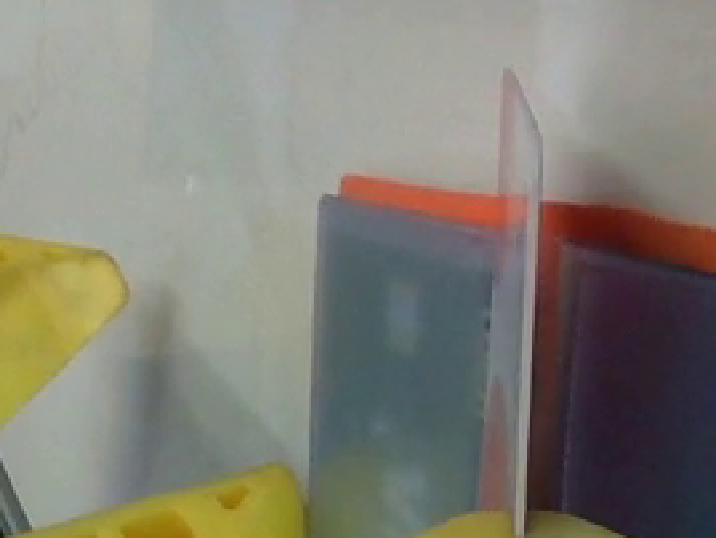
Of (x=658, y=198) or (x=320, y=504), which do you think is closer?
(x=658, y=198)

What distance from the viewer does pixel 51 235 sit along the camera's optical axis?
0.385 m

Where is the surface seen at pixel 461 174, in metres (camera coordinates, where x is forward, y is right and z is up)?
(0.162, 0.016, 0.015)

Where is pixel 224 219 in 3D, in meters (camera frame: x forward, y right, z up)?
(0.245, -0.029, 0.012)

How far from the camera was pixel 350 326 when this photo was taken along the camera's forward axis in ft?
0.612

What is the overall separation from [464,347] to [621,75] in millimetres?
47

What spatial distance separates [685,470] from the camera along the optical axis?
11.5 centimetres

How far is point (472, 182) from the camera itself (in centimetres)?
15.9

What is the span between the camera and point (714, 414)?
4.39 inches

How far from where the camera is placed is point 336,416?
193 mm

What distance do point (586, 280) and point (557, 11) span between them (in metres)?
0.038

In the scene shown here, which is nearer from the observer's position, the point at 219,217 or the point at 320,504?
the point at 320,504

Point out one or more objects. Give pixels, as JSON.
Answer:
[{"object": "credit card", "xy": [517, 302]}]

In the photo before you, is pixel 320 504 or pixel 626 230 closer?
pixel 626 230

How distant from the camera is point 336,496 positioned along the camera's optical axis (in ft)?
0.631

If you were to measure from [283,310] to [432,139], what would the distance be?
64 mm

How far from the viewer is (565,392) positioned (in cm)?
13.5

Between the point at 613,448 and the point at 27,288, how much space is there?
0.168m
